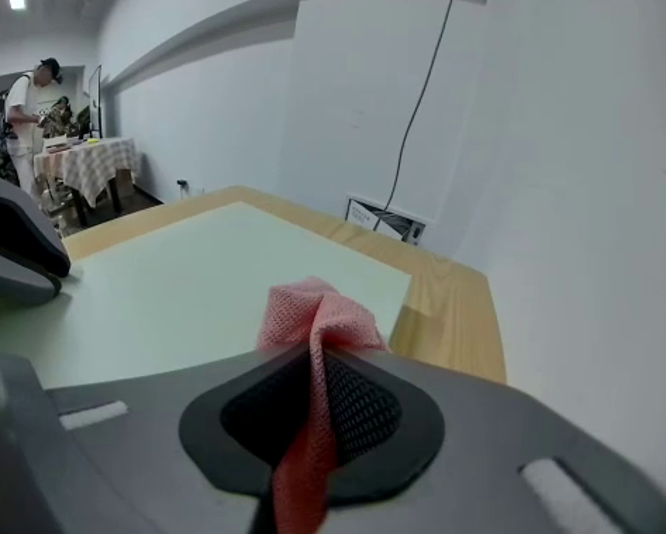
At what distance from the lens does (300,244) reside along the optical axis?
0.694 feet

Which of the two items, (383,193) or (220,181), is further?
(220,181)

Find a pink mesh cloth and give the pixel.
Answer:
[316,327]

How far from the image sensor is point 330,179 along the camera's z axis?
75.2 cm

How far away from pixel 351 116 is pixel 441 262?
56.8 centimetres

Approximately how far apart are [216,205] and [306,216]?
19.3 cm

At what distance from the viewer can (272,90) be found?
755 mm

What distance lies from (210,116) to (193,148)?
0.315 m

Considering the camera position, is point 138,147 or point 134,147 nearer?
point 134,147

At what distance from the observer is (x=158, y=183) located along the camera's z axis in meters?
1.620

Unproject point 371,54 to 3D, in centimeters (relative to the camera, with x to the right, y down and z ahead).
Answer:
(13.2, -65.8, 46.5)

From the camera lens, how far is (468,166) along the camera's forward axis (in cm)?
49.3

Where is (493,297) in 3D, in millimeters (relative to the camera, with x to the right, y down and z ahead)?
(241, 53, 283)

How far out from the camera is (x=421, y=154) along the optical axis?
22.28 inches

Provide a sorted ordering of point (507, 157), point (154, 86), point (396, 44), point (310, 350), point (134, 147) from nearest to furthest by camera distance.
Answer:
point (310, 350), point (507, 157), point (396, 44), point (154, 86), point (134, 147)

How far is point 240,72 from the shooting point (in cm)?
76.2

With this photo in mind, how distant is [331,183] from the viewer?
29.89 inches

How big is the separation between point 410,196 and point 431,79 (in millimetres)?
368
